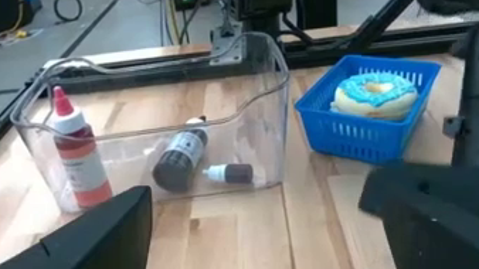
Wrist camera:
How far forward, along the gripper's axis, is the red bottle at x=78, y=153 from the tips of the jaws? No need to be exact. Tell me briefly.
About 0.28 m, forward only.
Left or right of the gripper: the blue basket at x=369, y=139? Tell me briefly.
Hmm, right.
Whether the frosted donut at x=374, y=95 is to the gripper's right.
yep
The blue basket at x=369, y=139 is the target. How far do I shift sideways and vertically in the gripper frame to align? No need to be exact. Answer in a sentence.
It's 0.12 m to the right and 0.11 m down in the gripper's frame.
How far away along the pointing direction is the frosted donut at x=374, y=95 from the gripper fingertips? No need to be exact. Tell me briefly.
0.34 m ahead.
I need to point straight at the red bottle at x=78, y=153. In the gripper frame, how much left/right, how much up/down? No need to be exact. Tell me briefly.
It's 0.15 m to the left and 0.11 m down.
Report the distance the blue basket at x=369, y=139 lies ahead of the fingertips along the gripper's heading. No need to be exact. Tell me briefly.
0.31 m or so.
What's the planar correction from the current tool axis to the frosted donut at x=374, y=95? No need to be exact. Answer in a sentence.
The gripper should go 0.13 m to the right and 0.07 m down.
